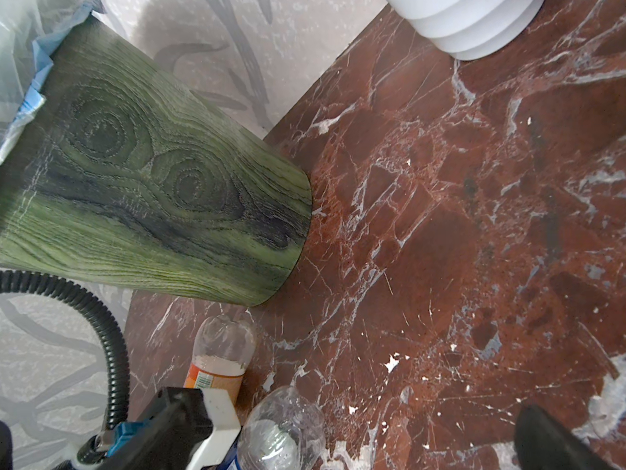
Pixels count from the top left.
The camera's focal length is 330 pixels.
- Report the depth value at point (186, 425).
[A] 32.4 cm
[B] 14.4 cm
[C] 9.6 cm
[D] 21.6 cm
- [C] 9.6 cm
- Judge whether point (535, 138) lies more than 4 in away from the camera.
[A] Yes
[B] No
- [A] Yes
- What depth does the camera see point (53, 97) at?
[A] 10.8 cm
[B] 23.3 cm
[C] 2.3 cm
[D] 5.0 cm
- [B] 23.3 cm
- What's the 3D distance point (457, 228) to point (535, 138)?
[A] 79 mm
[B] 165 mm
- [A] 79 mm
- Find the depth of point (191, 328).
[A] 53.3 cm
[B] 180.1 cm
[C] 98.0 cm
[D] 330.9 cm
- [A] 53.3 cm
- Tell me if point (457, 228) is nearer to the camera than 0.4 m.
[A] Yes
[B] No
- [A] Yes
